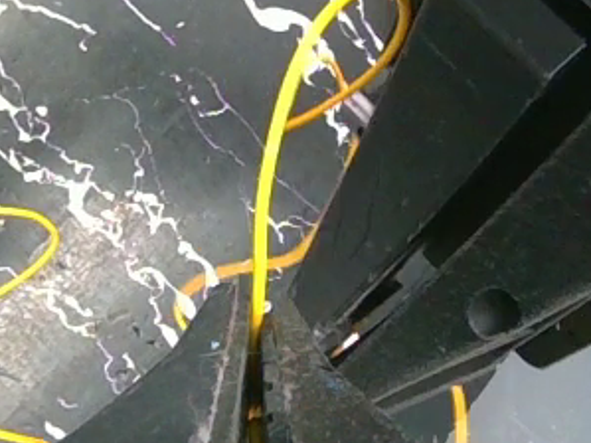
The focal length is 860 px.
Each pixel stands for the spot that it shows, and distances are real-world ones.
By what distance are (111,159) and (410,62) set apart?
26.7cm

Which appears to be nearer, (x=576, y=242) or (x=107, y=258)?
(x=576, y=242)

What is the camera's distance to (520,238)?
0.14 m

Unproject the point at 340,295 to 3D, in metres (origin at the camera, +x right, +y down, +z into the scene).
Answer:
(0.008, 0.013, 0.157)

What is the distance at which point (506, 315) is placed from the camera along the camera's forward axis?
5.70 inches

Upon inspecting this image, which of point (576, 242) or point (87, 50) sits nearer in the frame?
point (576, 242)

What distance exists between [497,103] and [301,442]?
67 mm

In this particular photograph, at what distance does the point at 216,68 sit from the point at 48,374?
0.16 meters

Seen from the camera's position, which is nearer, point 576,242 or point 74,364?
point 576,242

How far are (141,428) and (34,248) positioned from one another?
0.969 feet

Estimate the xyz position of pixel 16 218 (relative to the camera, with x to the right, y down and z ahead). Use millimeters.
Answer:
(-118, -1, 358)

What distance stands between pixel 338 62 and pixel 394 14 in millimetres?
48

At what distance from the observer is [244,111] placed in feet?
1.37

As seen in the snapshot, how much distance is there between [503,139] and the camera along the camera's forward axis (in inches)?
5.22

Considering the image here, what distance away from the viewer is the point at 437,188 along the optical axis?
14.3 cm

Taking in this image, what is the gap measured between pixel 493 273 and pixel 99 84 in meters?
0.28

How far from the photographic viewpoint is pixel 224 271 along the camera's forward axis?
0.41 meters

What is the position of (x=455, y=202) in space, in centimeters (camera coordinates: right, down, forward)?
(2.7, -0.3, 14.5)

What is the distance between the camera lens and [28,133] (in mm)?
362

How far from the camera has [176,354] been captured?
10.7 centimetres

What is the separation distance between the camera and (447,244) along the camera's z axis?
15.0 centimetres
